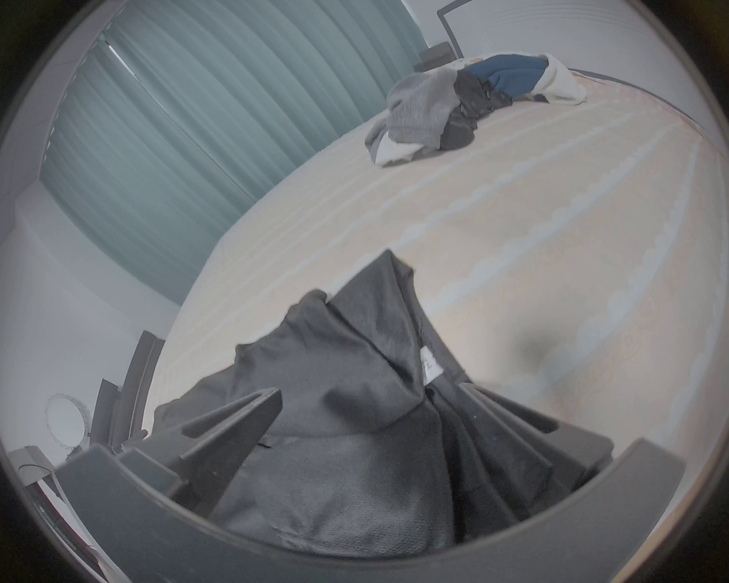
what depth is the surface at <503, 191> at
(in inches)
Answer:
6.0 in.
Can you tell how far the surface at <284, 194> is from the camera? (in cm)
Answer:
66.4 cm.
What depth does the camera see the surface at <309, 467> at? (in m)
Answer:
0.098 m.
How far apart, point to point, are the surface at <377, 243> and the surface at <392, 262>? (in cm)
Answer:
6.2 cm.
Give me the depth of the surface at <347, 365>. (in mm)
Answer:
128 mm.
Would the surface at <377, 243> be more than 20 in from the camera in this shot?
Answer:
No.
